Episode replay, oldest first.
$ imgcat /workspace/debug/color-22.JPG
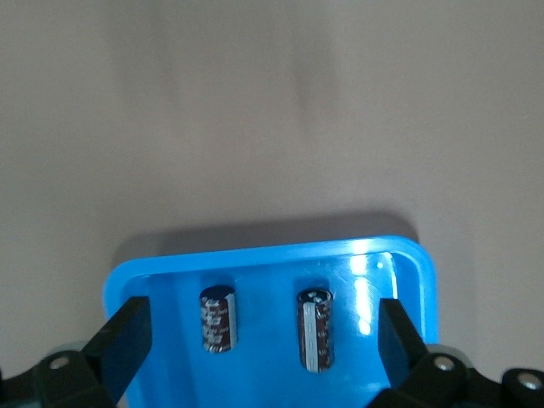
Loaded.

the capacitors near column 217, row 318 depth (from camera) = 30.8 cm
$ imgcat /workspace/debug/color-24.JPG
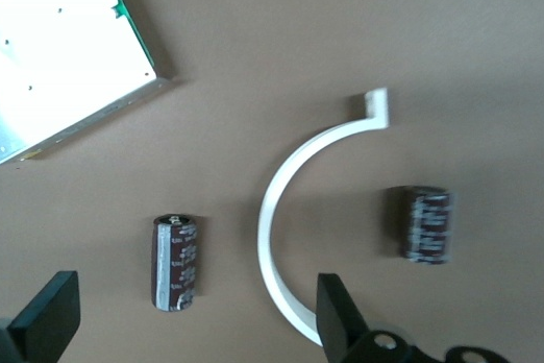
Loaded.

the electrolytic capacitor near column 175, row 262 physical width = 3.2 cm
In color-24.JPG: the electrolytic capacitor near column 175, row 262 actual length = 6.6 cm
